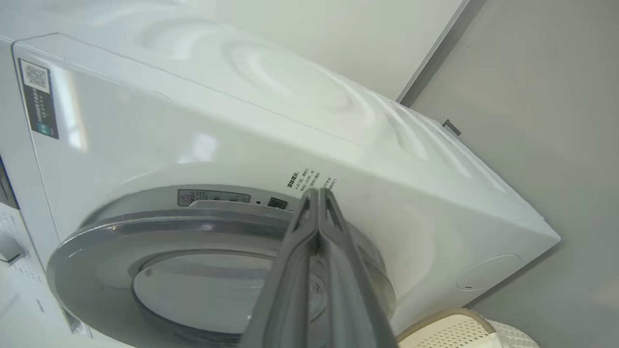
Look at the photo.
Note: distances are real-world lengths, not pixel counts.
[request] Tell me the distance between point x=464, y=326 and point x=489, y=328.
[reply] 38 millimetres.
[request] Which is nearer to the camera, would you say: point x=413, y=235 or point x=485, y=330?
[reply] Point x=413, y=235.
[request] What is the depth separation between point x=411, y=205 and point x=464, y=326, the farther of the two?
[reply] 117 millimetres.
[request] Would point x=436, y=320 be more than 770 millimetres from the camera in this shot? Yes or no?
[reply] No.
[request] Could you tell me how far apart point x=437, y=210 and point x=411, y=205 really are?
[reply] 33 millimetres.
